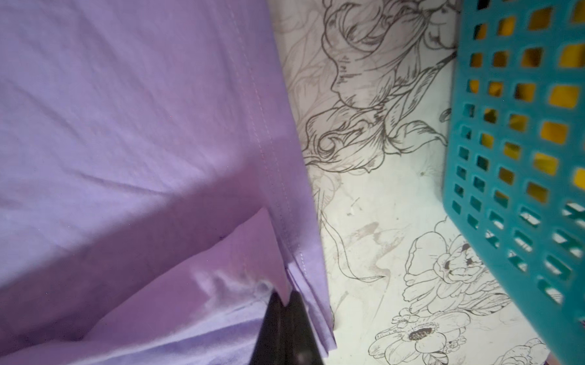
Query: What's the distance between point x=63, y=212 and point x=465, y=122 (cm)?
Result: 20.1 centimetres
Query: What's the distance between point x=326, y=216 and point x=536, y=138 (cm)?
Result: 9.8 centimetres
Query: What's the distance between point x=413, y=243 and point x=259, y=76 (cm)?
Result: 15.3 centimetres
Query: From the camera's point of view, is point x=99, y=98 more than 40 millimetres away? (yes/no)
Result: yes
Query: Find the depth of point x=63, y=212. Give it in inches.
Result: 3.9 inches
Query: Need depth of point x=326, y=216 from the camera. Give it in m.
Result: 0.145 metres
